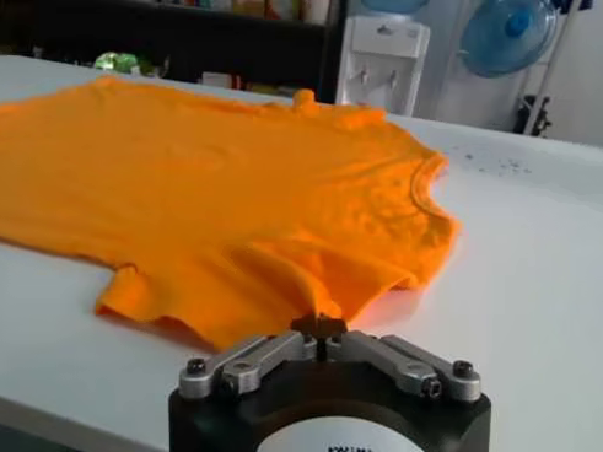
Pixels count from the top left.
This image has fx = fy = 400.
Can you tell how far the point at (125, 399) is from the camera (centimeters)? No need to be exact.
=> Roughly 18 centimetres
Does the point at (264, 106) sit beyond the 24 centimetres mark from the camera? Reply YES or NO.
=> YES
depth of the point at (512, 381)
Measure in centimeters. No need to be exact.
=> Roughly 21 centimetres
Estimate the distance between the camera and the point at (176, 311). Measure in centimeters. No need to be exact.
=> Roughly 23 centimetres
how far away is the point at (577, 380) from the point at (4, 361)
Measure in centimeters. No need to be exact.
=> Roughly 30 centimetres
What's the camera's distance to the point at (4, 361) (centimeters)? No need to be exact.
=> Roughly 19 centimetres
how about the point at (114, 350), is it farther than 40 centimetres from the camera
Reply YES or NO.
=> NO
